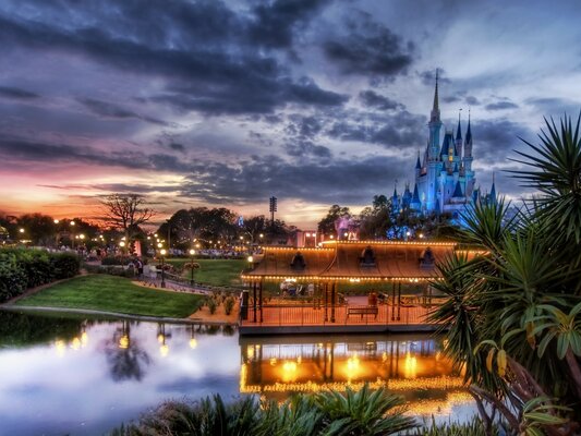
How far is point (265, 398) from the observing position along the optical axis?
13679 millimetres

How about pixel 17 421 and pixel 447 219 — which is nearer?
pixel 17 421

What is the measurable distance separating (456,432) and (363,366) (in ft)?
31.0

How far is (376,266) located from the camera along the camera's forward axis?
2477cm

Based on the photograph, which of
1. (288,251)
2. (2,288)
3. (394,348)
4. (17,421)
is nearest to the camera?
(17,421)

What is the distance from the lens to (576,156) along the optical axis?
568 cm

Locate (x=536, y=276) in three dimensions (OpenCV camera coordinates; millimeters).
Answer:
(3519, 835, 5859)

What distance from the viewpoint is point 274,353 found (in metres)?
19.0

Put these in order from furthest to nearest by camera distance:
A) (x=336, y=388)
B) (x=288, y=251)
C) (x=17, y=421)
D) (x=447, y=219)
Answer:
(x=447, y=219) > (x=288, y=251) > (x=336, y=388) > (x=17, y=421)

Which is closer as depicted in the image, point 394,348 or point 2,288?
point 394,348

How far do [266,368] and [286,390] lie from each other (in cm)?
246

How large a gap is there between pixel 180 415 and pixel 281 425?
1.76m

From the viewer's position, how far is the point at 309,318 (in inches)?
952

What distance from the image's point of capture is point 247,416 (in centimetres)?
612

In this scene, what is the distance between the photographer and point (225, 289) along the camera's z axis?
1404 inches

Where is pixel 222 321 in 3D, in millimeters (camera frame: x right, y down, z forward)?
(-4161, 6345, 25253)

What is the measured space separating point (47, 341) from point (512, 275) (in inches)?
854

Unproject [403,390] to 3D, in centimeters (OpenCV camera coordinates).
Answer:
(406, 619, 1469)

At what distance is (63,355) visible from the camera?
18135 mm

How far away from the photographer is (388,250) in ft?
84.0

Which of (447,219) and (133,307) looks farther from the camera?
(447,219)

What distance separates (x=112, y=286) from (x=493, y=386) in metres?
32.0

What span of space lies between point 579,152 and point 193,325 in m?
22.5
